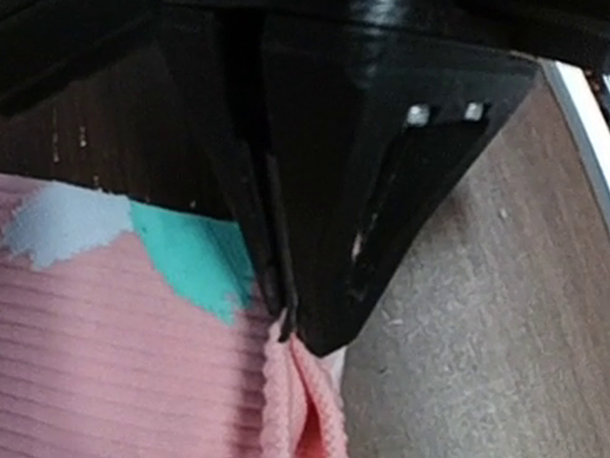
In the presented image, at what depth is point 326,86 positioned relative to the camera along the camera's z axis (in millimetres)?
78

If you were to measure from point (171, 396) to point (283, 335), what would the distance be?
35 mm

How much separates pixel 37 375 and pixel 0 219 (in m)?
0.042

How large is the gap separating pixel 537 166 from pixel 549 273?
3.3 cm

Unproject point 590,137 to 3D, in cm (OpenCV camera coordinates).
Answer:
(9.3, -3.0, 16.6)

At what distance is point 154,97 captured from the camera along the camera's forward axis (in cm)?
16.1

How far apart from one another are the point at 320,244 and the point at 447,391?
0.221 feet

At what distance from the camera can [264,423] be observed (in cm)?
12.5

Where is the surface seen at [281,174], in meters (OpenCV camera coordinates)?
(-0.004, -0.009, 0.096)

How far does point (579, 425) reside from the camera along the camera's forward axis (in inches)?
5.56

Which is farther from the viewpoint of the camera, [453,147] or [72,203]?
[72,203]

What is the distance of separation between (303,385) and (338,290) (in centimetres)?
2.5

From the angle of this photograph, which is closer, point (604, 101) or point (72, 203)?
point (72, 203)

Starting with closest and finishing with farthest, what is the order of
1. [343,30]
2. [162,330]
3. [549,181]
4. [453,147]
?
[343,30]
[453,147]
[162,330]
[549,181]

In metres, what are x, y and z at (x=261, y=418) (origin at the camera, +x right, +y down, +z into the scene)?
(-0.011, 0.046, 0.131)

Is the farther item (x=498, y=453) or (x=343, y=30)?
(x=498, y=453)

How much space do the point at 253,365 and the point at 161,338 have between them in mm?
24

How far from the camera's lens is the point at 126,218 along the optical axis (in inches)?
5.55

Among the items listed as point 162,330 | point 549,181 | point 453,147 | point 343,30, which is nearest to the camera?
point 343,30

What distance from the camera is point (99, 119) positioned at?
158 mm

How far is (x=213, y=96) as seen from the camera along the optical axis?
99mm

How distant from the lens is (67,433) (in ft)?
0.417

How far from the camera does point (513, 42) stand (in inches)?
3.66
